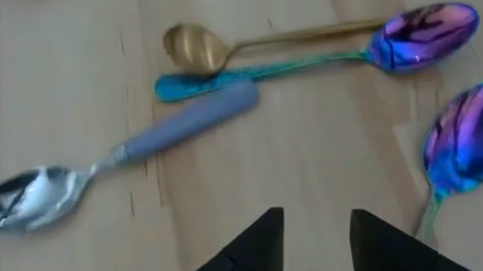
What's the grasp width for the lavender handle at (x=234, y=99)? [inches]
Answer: About 0.7 inches
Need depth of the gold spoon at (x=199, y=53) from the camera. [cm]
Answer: About 22.0 centimeters
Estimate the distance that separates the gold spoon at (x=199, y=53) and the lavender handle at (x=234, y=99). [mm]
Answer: About 36 millimeters
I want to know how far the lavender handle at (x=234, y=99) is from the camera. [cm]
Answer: About 21.9 centimeters
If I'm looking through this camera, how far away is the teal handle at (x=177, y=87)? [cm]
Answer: About 22.4 centimeters
